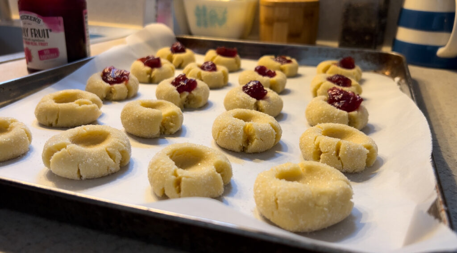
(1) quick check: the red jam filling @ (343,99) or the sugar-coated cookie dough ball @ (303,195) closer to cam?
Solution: sugar-coated cookie dough ball
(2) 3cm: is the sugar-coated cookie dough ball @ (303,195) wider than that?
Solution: yes
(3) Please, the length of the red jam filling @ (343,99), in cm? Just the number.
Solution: 2.1
